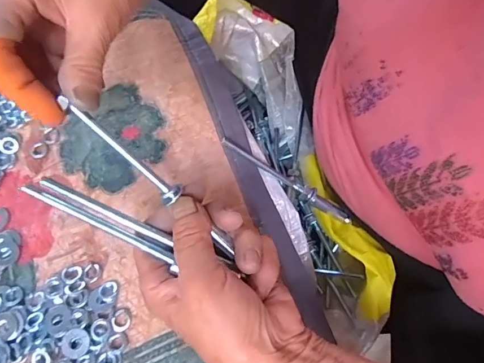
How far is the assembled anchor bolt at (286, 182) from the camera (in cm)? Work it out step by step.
Opposite edges: (224, 137), (347, 222)
True size: about 13.7 cm
Size in pixels = sqrt((347 - 224)^2 + (222 - 137)^2) = 150 px
Focal length: about 400 px
Depth = focal length * true size / size in pixels = 400 * 13.7 / 150 = 36.5 cm
